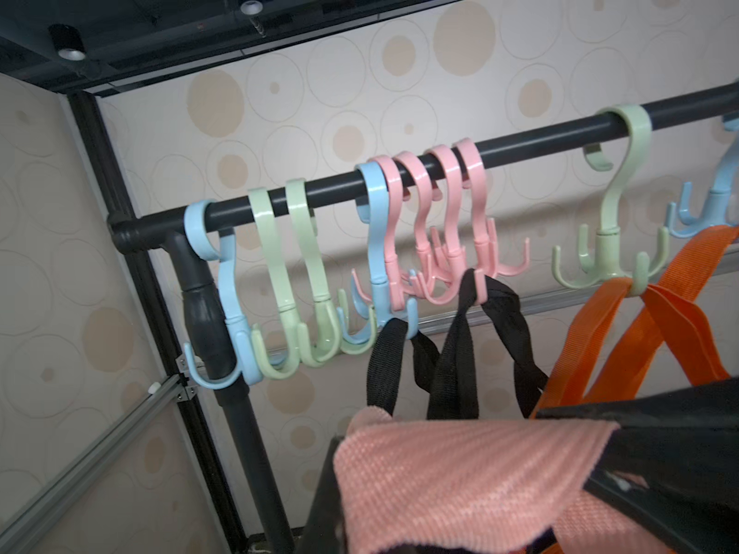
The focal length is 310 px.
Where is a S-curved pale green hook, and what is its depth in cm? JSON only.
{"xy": [316, 354], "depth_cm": 22.7}
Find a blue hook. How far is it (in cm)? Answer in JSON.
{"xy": [716, 201], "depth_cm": 24.7}
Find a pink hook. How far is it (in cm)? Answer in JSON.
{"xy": [482, 224], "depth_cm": 23.7}
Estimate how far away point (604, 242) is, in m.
0.244
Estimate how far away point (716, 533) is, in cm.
9.7
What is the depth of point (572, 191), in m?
0.584
